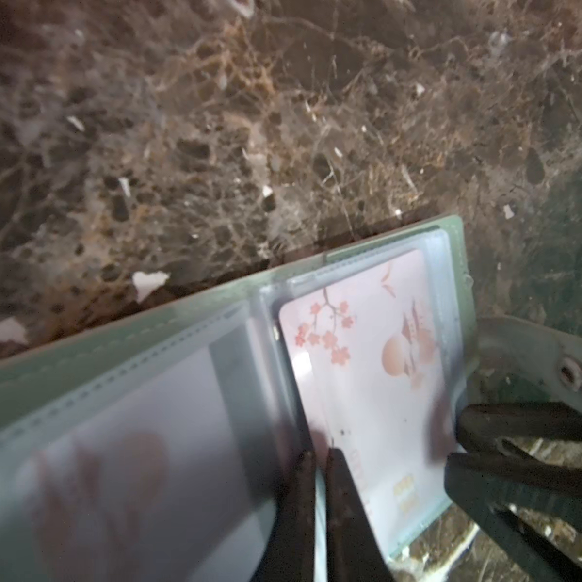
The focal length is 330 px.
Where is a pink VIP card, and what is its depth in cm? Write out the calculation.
Pixel: (360, 332)
Endpoints: (349, 277), (415, 527)
Apparent size = √((415 − 349)² + (527 − 277)²) = 259 px
True size ≈ 8.7 cm
Distance = focal length × true size / apparent size = 330 × 8.7 / 259 = 11.1 cm
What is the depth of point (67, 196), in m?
0.07
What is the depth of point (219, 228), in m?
0.09
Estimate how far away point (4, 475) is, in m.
0.07
